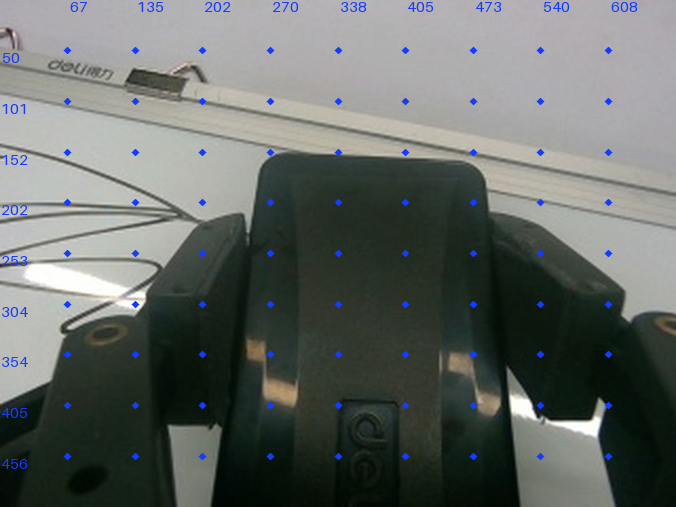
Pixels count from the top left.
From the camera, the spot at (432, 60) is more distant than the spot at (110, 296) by 4.9 cm.
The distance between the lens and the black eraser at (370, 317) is 7.9 cm.
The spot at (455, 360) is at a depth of 7.6 cm.
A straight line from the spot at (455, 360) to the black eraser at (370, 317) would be 1.5 cm long.
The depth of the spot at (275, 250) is 8.7 cm.
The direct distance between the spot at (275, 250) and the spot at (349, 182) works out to 2.0 cm.
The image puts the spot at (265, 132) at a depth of 13.8 cm.
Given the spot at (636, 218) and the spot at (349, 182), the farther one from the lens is the spot at (636, 218).
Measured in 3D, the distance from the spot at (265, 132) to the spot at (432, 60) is 7.1 cm.
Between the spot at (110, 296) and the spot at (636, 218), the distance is 14.7 cm.
